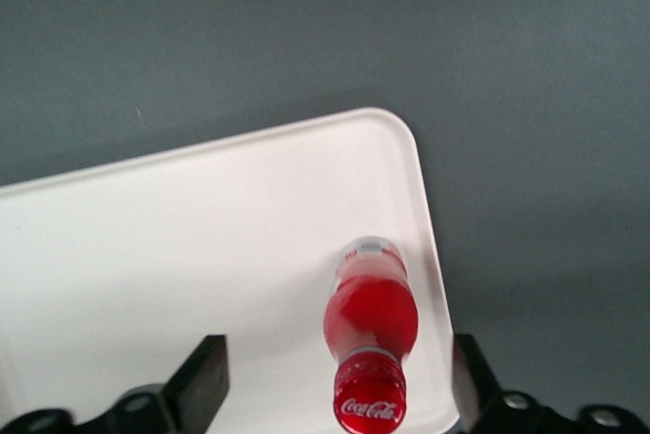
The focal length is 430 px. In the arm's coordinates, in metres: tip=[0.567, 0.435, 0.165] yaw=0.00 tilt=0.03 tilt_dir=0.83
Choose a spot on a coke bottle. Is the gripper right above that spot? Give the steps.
Coke bottle: pixel (371, 321)
Where the gripper would land: (340, 297)
Gap right in the picture ≈ 0.015 m
Gap up in the picture ≈ -0.005 m
Picture right, in the arm's axes = (cos(yaw), sin(yaw)) = (cos(0.00), sin(0.00)) = (1.000, 0.000)
Picture up, in the arm's axes = (-sin(yaw), cos(yaw)) = (0.000, 1.000)
Move = gap right * picture right + gap up * picture up = 0.015 * (1.000, 0.000) + (-0.005) * (0.000, 1.000) = (0.015, -0.005) m
Goal = tip + move = (0.567, 0.435) + (0.015, -0.005) = (0.582, 0.430) m
Distance to move = sqrt(0.015^2 + (-0.005)^2) = 0.016 m
Lined up (within 0.02 m)? 0.016 < 0.02, so yes
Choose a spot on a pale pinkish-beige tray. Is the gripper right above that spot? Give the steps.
Pale pinkish-beige tray: pixel (167, 243)
Where the gripper would land: (340, 297)
Gap right in the picture ≈ -0.127 m
Gap up in the picture ≈ 0.007 m
Picture right, in the arm's axes = (cos(yaw), sin(yaw)) = (cos(0.00), sin(0.00)) = (1.000, 0.000)
Picture up, in the arm's axes = (-sin(yaw), cos(yaw)) = (0.000, 1.000)
Move = gap right * picture right + gap up * picture up = -0.127 * (1.000, 0.000) + 0.007 * (0.000, 1.000) = (-0.127, 0.007) m
Goal = tip + move = (0.567, 0.435) + (-0.127, 0.007) = (0.440, 0.442) m
Distance to move = sqrt((-0.127)^2 + 0.007^2) = 0.127 m
Lined up (within 0.02 m)? 0.127 >= 0.02, so no
